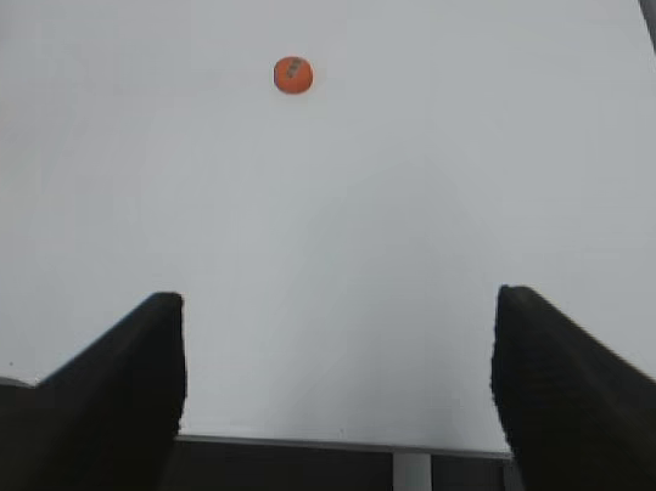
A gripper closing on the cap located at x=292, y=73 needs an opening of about 30 millimetres.
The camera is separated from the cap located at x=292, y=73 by 447 millimetres.
